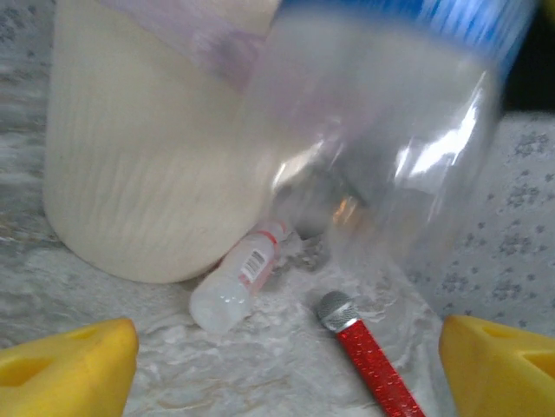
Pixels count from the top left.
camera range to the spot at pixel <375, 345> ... 41.6 cm
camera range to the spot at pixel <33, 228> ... 32.4 cm
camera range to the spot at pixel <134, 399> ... 27.9 cm
